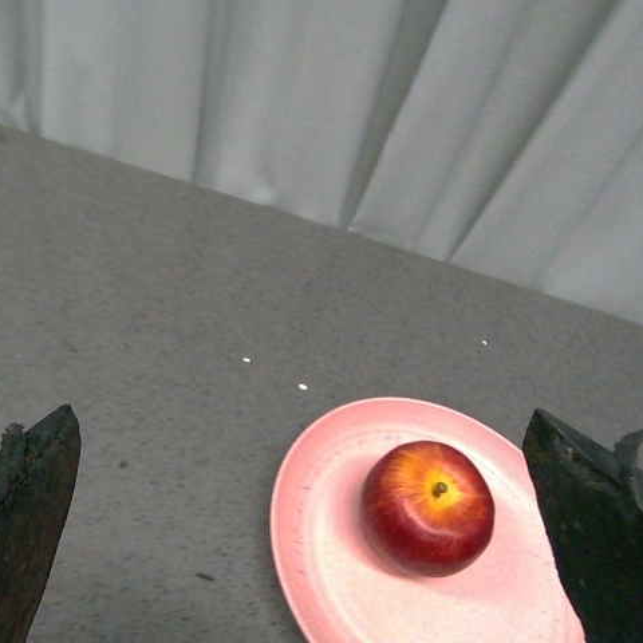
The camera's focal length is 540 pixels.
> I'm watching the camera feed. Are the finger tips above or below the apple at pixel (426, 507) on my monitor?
above
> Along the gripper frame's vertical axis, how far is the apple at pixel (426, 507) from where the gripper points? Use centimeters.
down 18 centimeters
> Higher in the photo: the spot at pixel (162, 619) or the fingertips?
the fingertips
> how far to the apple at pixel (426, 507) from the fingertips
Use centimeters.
25 centimeters
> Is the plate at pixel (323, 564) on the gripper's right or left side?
right
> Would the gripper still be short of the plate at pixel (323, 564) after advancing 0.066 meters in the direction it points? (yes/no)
yes
